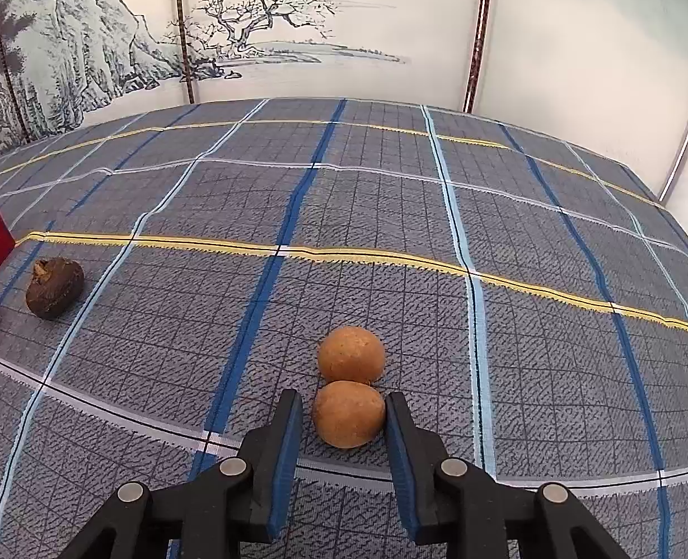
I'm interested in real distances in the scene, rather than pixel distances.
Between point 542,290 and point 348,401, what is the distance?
0.136 meters

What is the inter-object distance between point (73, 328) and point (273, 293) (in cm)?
11.7

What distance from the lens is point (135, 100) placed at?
0.525m

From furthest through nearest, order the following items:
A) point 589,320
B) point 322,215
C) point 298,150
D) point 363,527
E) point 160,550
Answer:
point 298,150 > point 322,215 > point 589,320 > point 363,527 > point 160,550

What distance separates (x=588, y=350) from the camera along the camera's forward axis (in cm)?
14.5

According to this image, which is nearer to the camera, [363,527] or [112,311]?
[363,527]

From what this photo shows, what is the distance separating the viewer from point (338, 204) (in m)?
0.221

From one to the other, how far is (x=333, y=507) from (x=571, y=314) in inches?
6.18

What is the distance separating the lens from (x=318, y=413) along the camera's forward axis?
106 mm

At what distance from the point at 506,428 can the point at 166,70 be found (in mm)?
711

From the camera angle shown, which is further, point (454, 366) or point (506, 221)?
point (506, 221)

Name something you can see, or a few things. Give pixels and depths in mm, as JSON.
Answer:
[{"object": "dark brown fruit", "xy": [54, 286], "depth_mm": 140}]

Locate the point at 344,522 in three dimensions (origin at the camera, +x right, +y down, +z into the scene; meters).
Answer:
(0.000, 0.080, 0.093)

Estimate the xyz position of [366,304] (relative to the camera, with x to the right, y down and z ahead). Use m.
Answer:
(0.011, 0.012, 0.161)

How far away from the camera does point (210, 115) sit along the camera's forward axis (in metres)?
0.377

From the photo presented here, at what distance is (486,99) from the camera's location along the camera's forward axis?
1.552ft

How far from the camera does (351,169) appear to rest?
0.850ft

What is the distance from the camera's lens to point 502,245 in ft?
0.655
